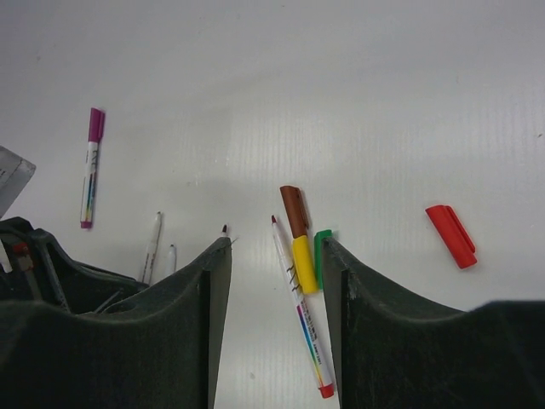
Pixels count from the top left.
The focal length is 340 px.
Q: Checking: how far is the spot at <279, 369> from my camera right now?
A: That's 9.9 inches.
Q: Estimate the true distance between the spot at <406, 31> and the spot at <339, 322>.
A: Just about 8.9 inches.
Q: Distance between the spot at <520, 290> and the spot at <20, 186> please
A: That's roughly 12.1 inches.
